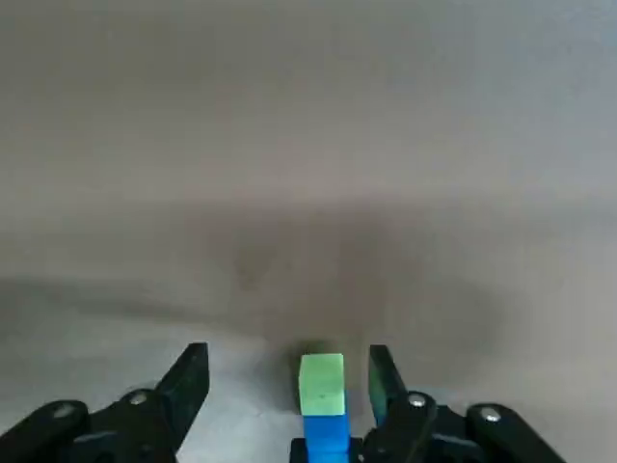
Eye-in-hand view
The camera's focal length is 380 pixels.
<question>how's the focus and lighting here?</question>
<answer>The image is soft and a bit blurry, with muted light and diffuse shadows on the surface.</answer>
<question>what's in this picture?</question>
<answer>A green block and a blue block sit end to end between two black gripper fingers, over a plain greyish surface.</answer>
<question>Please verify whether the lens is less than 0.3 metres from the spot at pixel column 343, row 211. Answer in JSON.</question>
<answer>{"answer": true}</answer>
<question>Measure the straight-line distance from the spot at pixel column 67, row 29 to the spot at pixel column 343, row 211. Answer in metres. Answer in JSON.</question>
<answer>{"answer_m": 0.135}</answer>
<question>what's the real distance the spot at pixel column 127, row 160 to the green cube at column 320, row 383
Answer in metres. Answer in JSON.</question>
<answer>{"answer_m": 0.126}</answer>
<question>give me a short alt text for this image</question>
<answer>Black gripper with a green and a blue block between its fingers.</answer>
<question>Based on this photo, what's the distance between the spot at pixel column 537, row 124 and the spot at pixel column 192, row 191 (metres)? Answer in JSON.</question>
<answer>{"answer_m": 0.146}</answer>
